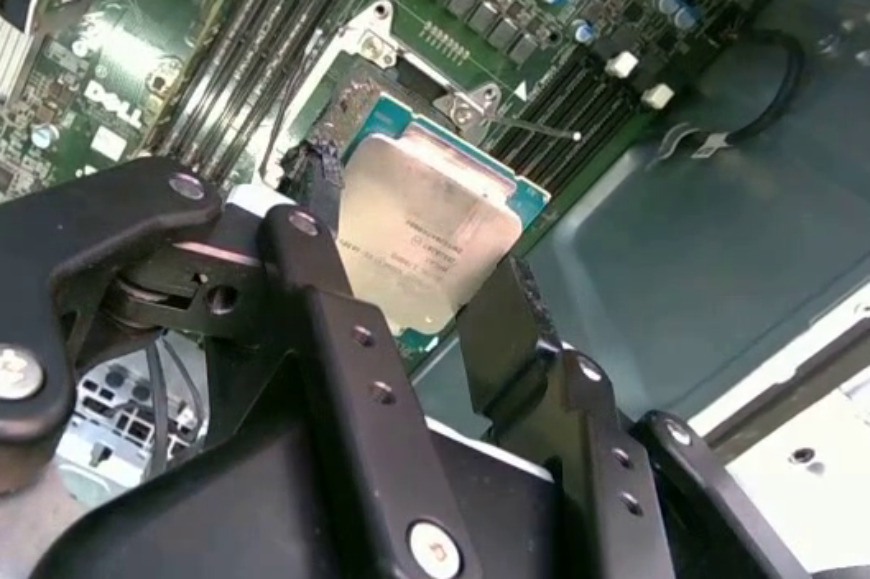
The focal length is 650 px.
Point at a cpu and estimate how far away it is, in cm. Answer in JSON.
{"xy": [433, 231], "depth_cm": 15.0}
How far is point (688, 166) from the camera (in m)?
0.25
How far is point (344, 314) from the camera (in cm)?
9.2
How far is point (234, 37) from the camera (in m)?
0.26
